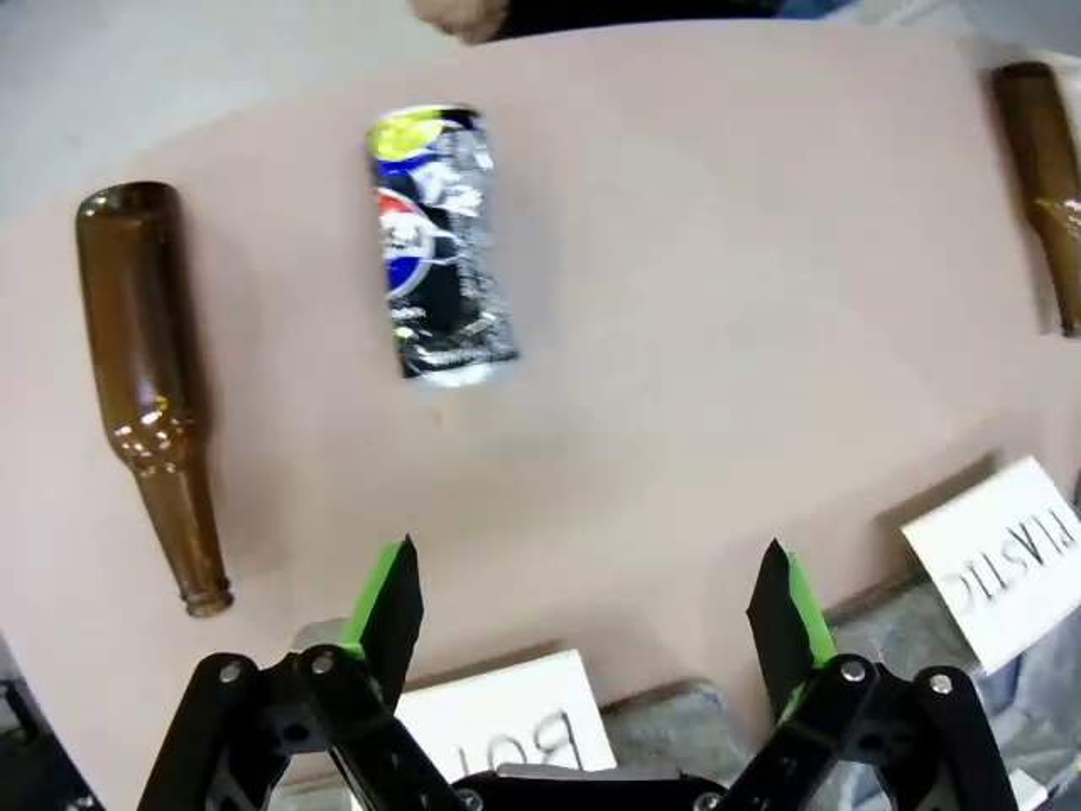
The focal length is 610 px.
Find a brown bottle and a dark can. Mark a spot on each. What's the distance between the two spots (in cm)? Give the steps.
Brown bottle: pixel (147, 379), depth ≈ 21.2 cm
Dark can: pixel (438, 247), depth ≈ 23.6 cm
Offset in the image plane ≈ 13.1 cm
Depth offset = 23.6 − 21.2 = 2.4 cm
Straight-line distance = √(offset in the image plane² + depth offset²) = √(13.1² + 2.4²) = 13.3 cm
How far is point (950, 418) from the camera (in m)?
0.348
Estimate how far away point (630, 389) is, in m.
0.301
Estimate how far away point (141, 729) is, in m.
0.265
